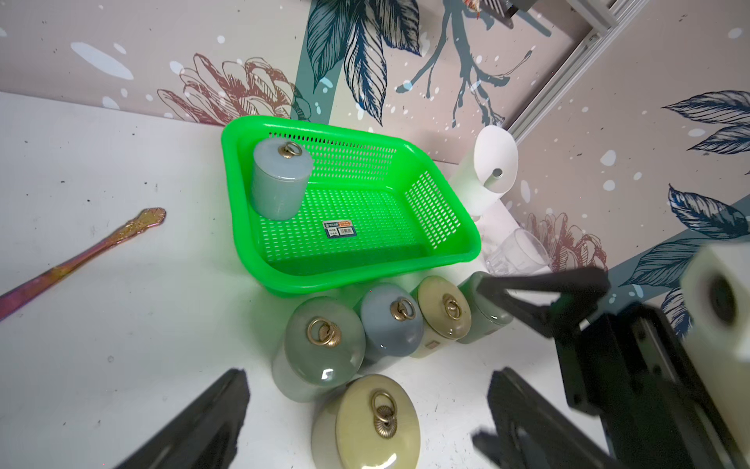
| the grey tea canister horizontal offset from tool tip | left: 12 cm |
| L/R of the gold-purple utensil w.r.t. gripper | left |
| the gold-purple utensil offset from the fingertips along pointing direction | 17 cm |
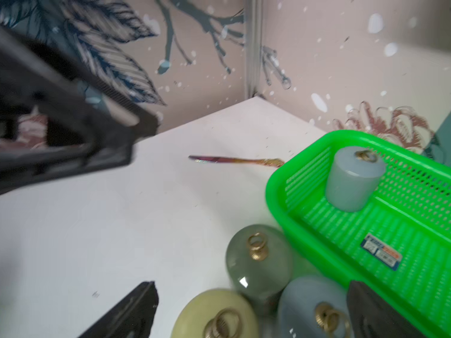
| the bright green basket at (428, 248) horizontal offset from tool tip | right: 29 cm |
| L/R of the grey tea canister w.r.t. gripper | right |
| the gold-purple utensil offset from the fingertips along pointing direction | 38 cm |
